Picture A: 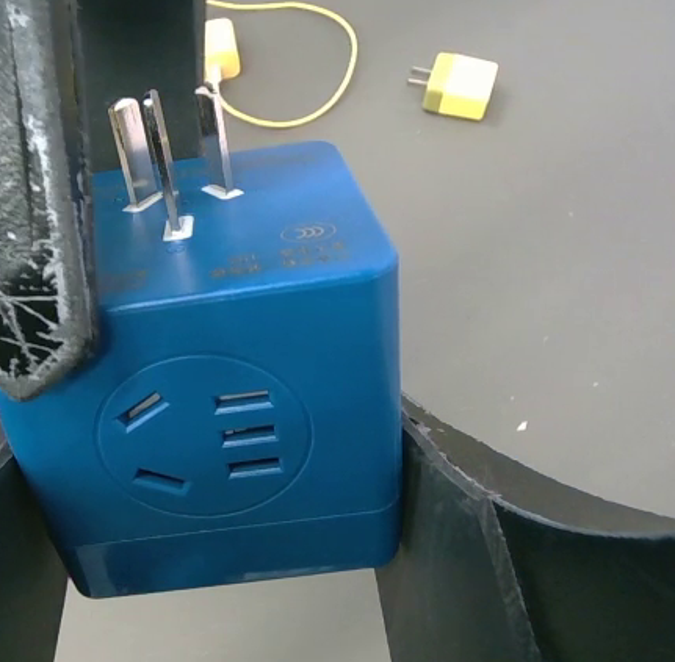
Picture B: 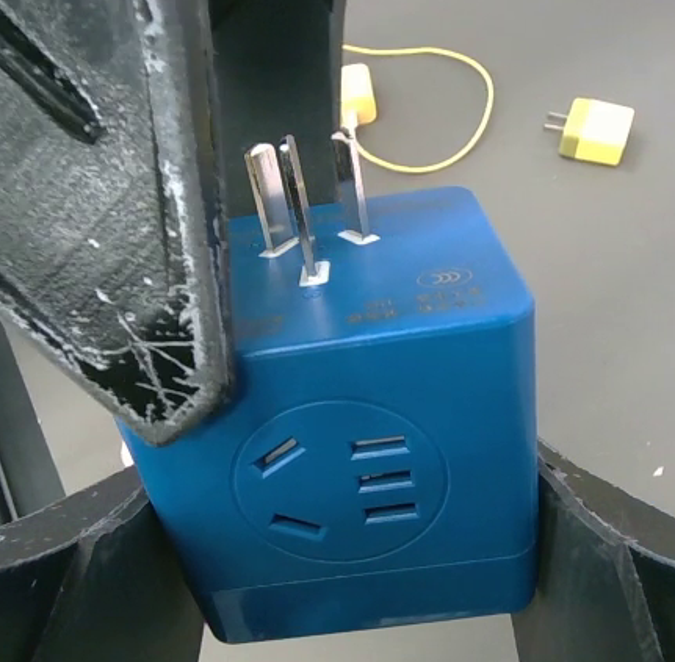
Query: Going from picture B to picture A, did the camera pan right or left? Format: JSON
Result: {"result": "right"}
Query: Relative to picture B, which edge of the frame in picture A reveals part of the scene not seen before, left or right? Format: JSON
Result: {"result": "right"}
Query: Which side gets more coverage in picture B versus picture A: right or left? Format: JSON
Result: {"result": "left"}
